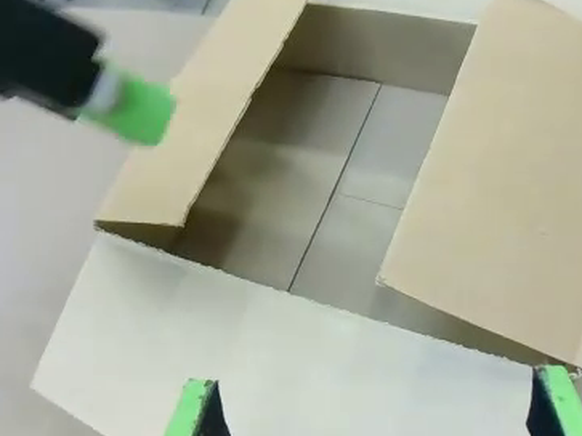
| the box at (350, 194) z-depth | 0.491 m |
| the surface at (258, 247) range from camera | 0.492 m |
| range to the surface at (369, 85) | 0.542 m |
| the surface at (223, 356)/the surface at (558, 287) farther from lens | the surface at (223, 356) |
